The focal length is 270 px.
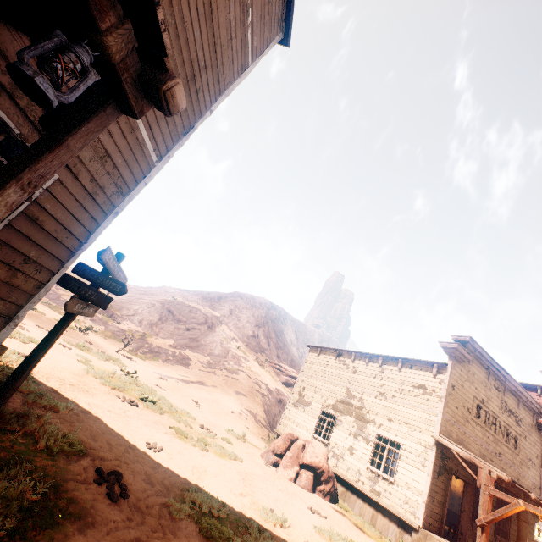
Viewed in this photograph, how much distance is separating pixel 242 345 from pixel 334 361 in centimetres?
3077

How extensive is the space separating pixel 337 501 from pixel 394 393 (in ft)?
17.8

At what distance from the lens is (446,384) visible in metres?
11.8

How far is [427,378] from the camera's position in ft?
41.5

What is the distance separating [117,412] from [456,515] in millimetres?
20908

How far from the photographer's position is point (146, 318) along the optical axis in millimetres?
41250

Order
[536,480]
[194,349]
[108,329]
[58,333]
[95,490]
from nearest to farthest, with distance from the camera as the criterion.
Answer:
1. [95,490]
2. [58,333]
3. [536,480]
4. [108,329]
5. [194,349]

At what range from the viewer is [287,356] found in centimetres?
6153

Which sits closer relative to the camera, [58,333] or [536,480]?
[58,333]

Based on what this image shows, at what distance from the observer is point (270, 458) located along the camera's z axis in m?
12.3

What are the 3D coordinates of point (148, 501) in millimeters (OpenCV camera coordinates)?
(-1981, 3736, 4387)

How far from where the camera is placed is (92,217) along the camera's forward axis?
15.2ft

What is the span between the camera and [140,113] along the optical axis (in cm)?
207

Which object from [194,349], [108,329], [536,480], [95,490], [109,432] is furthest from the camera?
[194,349]

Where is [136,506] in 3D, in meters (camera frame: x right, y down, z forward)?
(-2.04, 3.57, 4.12)

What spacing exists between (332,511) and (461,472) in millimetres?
5905

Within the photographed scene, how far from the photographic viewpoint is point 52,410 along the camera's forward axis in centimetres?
551

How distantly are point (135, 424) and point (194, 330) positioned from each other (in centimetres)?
3546

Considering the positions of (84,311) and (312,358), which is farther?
(312,358)

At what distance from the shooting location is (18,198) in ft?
5.75

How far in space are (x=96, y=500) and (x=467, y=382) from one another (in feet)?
48.4

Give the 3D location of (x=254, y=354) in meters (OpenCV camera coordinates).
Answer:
(-2.82, 14.24, 46.25)

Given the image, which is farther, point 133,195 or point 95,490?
point 133,195
